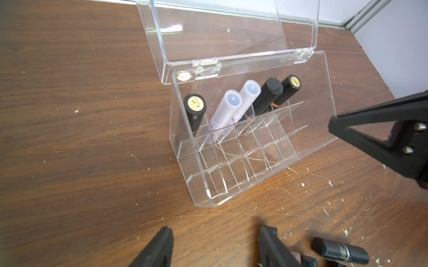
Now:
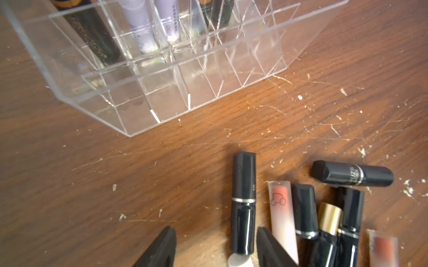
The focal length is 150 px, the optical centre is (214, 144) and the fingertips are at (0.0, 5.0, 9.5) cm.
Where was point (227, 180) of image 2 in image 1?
[252, 247]
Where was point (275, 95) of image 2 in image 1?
[286, 181]
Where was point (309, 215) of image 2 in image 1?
out of view
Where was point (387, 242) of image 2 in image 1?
out of view
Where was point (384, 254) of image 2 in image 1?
out of view
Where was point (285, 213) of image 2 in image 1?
out of view
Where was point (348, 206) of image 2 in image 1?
out of view
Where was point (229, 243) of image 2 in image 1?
out of view
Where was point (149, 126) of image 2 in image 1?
[207, 197]
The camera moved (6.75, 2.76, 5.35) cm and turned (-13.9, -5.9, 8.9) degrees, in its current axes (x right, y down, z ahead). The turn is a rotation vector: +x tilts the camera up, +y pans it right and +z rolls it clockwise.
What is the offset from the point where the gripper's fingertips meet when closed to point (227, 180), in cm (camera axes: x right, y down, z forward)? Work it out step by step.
Same point in image 1: (252, 247)
Lens distortion: small
With the camera's turn undone = (252, 247) rotated by (13.9, 5.9, -8.9) degrees = (275, 196)
Parallax in x = 275 - 227 = 48 px
Pixels from centre = 275 - 214 = 61 px
Depth = (focal length * move right - pixels from centre * move ahead) / parallax = (150 * 6.75 - 61 * 5.35) / 48 = (1012.5 - 326.35) / 48 = 686.15 / 48 = 14.3 cm
Right of the camera: about 1.2 cm
Down from the camera: about 3.2 cm
From the fingertips = (right, down, depth) - fingertips = (1.2, 3.2, 14.3) - (0.0, 5.0, 9.5) = (1.2, -1.8, 4.8) cm
Between the fingers? no
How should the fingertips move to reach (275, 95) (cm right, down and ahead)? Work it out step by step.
Same point in image 1: (286, 181)
Lens distortion: small, but non-square pixels can throw off triangulation
Estimated depth: about 16.3 cm
Right of the camera: about 6.6 cm
Down from the camera: about -5.0 cm
From the fingertips = (right, down, depth) - fingertips = (6.6, -5.0, 16.3) - (0.0, 5.0, 9.5) = (6.6, -10.0, 6.8) cm
Between the fingers? no
